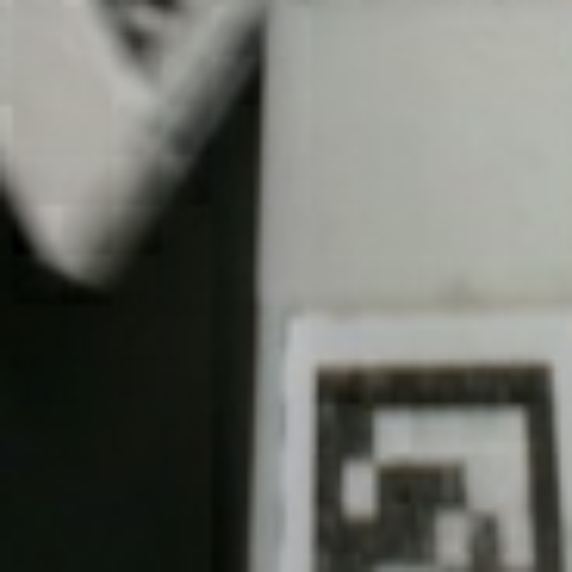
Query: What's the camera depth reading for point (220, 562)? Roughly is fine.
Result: Approximately 20 centimetres
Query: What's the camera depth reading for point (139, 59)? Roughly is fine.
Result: Approximately 17 centimetres
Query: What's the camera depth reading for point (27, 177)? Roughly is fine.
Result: Approximately 17 centimetres
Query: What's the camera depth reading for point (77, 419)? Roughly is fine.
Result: Approximately 20 centimetres
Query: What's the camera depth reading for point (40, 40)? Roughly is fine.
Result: Approximately 17 centimetres
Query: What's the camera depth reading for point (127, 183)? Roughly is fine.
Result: Approximately 18 centimetres
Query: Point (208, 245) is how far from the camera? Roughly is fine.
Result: Approximately 20 centimetres
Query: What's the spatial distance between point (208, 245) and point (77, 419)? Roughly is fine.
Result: Approximately 3 centimetres
